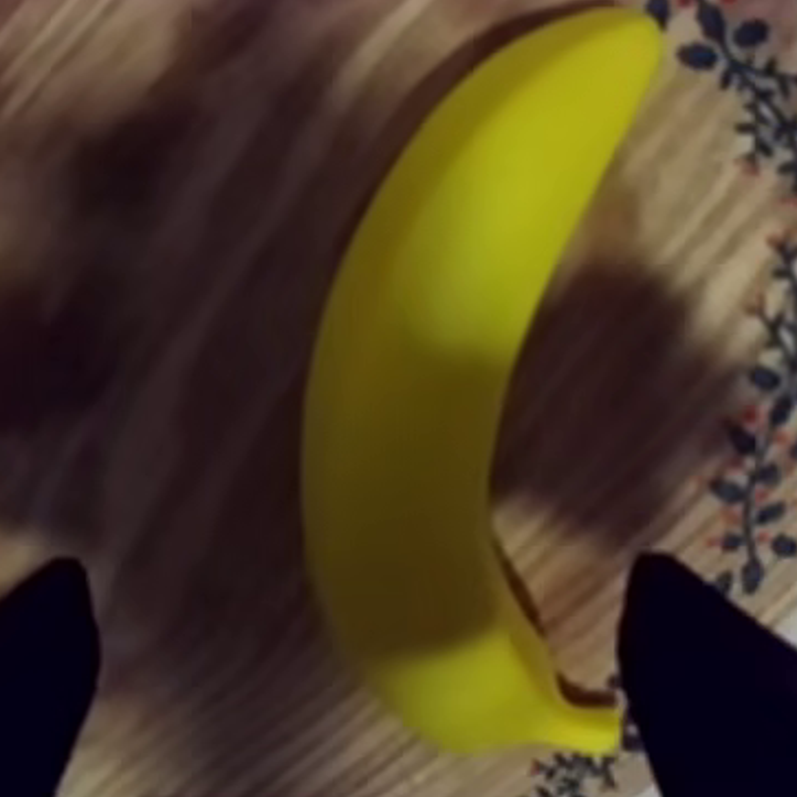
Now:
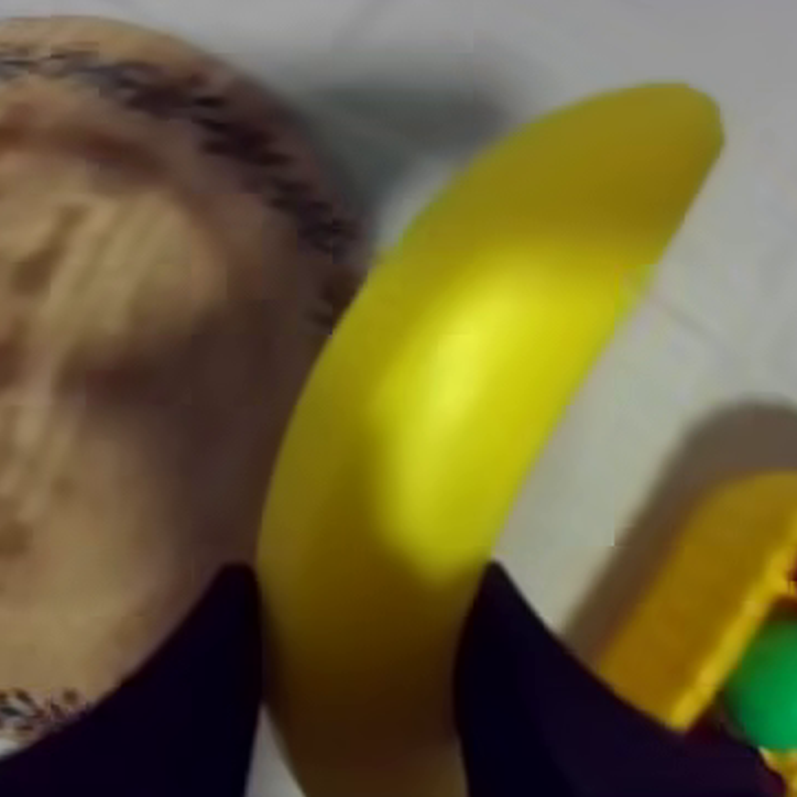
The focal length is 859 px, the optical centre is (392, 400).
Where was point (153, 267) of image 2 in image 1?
hidden
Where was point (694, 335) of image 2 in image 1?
out of view
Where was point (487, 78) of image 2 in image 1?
out of view
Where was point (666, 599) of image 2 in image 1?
out of view
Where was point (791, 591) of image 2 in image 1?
out of view
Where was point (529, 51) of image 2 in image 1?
out of view
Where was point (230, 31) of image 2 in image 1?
out of view
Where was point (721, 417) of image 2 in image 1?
out of view
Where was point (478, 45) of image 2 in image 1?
out of view
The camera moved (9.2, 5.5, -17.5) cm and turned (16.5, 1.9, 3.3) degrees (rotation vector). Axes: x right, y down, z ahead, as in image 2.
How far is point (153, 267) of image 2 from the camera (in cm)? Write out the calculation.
Same point in image 1: hidden, so can't triangulate
Estimated depth ≈ 32.4 cm
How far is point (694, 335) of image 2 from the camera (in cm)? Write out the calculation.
Same point in image 1: out of view, so can't triangulate
Estimated depth ≈ 35.4 cm
